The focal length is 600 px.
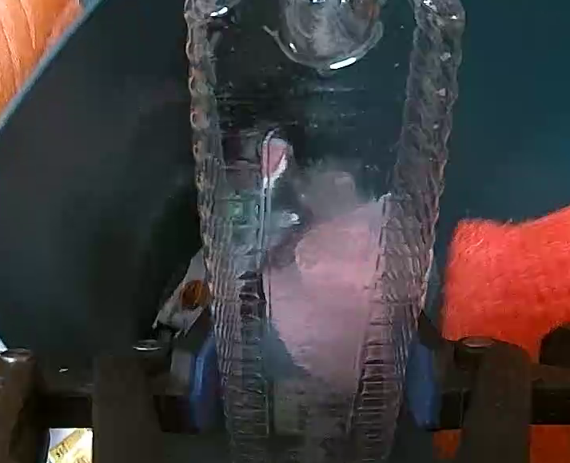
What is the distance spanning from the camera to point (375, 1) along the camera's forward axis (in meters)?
0.077

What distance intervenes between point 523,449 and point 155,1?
0.205 m

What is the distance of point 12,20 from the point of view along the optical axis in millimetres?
250

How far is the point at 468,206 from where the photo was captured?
367 millimetres

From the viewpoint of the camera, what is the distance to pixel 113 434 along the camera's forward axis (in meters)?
0.074

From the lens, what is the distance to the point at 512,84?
0.275 metres

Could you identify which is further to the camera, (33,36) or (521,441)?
(33,36)

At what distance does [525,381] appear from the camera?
86mm

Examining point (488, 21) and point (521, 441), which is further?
point (488, 21)

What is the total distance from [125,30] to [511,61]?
0.176m

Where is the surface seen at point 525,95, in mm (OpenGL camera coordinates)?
(119, 66, -275)

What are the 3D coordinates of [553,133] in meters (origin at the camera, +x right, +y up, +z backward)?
(0.135, 0.048, -0.278)

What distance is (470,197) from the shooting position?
0.360 m

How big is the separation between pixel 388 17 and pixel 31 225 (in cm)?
15.7

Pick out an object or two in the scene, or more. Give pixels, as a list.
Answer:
- clear ribbed plastic package (322, 153)

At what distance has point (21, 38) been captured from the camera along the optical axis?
25.3cm

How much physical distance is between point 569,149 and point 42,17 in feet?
0.879
